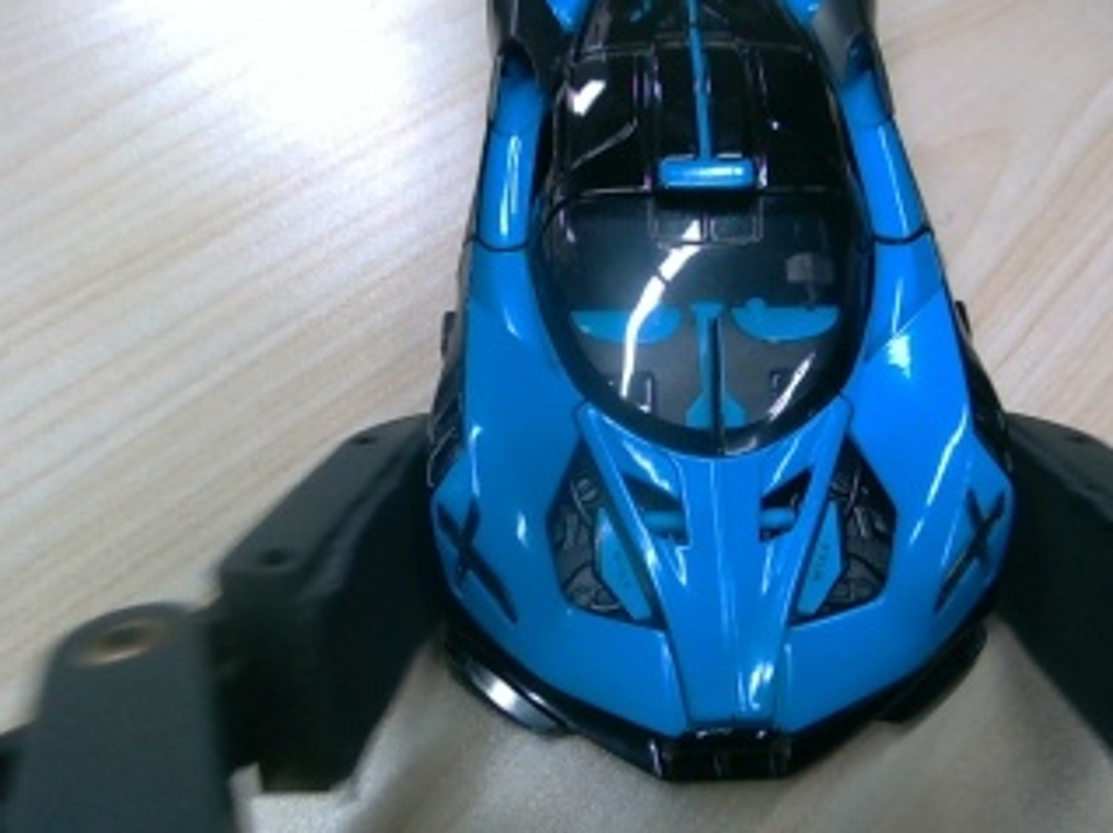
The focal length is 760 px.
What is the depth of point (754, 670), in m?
0.07
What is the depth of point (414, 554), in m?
0.08
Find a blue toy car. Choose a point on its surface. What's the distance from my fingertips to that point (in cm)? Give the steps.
Where the fingertips would meet: at (702, 464), depth ≈ 11.4 cm
Blue toy car: at (722, 491), depth ≈ 7.7 cm
Forward = object depth - fingertip depth = 7.7 - 11.4 = -3.7 cm
Right of the fingertips ≈ -0.1 cm
Down from the fingertips ≈ 0.0 cm
Total distance = √(forward² + right² + down²) = √((-3.7)² + (-0.1)² + 0.0²) = 3.7 cm
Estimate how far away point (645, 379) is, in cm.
8.3
